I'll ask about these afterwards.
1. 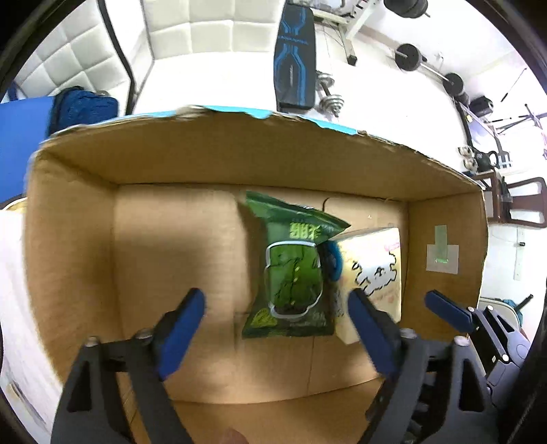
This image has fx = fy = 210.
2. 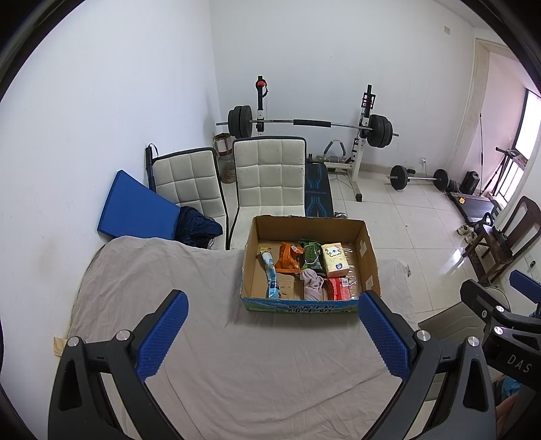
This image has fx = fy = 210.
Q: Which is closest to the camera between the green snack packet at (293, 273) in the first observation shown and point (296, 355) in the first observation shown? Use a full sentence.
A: Of the two, the green snack packet at (293, 273) in the first observation shown and point (296, 355) in the first observation shown, the one nearest the camera is the green snack packet at (293, 273) in the first observation shown.
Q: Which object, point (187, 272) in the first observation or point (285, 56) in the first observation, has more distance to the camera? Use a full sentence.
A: Comparing point (187, 272) in the first observation with point (285, 56) in the first observation, the object at greater depth is point (285, 56) in the first observation.
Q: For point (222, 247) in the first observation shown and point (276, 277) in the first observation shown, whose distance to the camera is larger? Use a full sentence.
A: Seen from the camera, of point (222, 247) in the first observation shown and point (276, 277) in the first observation shown the further one is point (222, 247) in the first observation shown.
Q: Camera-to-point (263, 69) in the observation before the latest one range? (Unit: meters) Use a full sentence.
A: The distance from the camera to point (263, 69) in the observation before the latest one comes out to 0.507 m.
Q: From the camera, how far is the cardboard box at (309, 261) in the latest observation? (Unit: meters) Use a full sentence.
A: From the look of it, the cardboard box at (309, 261) in the latest observation is 0.562 m from the camera.
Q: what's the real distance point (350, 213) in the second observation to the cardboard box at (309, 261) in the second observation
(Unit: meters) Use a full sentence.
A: The estimated distance from the cardboard box at (309, 261) in the second observation to point (350, 213) in the second observation is 1.357 m.
